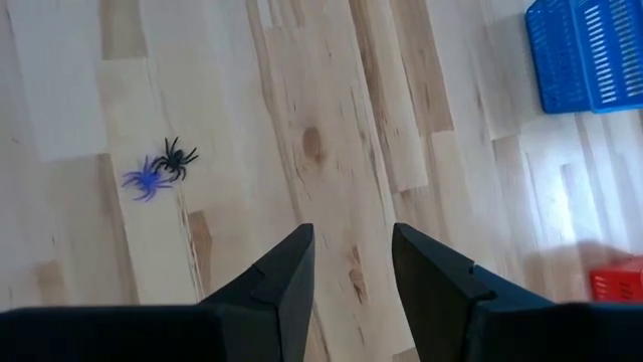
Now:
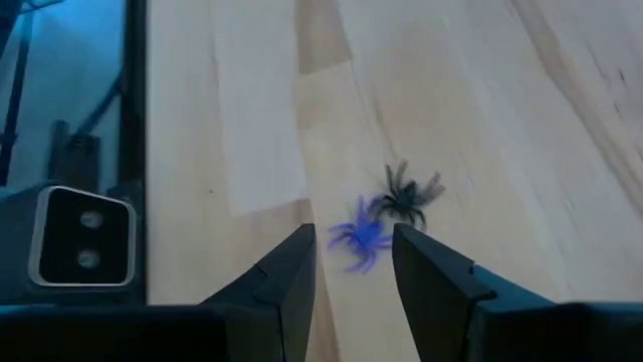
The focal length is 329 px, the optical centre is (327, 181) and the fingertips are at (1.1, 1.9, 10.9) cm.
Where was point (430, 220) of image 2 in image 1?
[188, 173]
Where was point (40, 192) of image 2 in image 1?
out of view
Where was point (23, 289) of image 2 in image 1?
out of view
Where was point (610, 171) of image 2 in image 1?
[279, 156]
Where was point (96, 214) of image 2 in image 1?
out of view
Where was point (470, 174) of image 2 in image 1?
[214, 150]
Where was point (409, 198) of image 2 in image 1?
[177, 159]
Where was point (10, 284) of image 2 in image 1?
out of view
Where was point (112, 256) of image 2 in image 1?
out of view
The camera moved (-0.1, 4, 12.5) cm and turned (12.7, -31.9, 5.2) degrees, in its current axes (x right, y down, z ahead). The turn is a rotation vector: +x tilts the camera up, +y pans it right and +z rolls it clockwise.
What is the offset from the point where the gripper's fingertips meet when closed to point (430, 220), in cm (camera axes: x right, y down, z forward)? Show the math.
Match in image 1: (188, 173)
Lens distortion: too large to triangulate
Estimated depth ≈ 14.3 cm
Right of the camera = (x - centre x) × depth / focal length = (430 - 327) × 14.3 / 329 = 4.5 cm
Down from the camera = (y - centre y) × depth / focal length = (220 - 181) × 14.3 / 329 = 1.7 cm
From the fingertips = (right, down, depth) - fingertips = (4.5, 1.7, 14.3) - (1.1, 1.9, 10.9) = (3.4, -0.2, 3.4) cm
If I closed now, would that point be between the fingertips? no
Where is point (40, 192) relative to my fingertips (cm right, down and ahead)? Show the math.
Match in image 1: out of view, so can't triangulate
Estimated depth ≈ 13.5 cm
Right of the camera ≈ -12.0 cm
Down from the camera ≈ 0.5 cm
From the fingertips = (right, down, depth) - fingertips = (-12.0, 0.5, 13.5) - (1.1, 1.9, 10.9) = (-13.1, -1.4, 2.6) cm
If I closed now, would that point be between the fingertips? no
